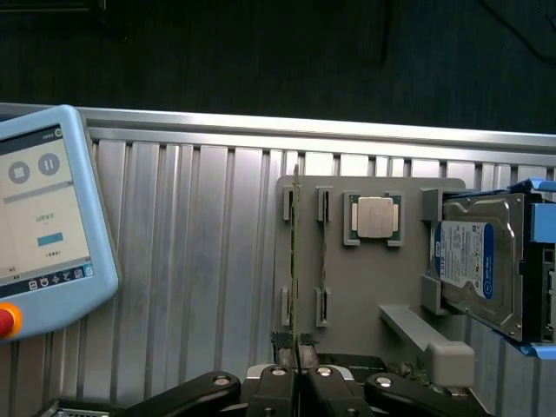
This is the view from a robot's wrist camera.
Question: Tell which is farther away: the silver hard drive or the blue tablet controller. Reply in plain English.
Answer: the blue tablet controller

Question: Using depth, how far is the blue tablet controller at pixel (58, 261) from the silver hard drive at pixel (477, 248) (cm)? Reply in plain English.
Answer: About 40.1 cm apart.

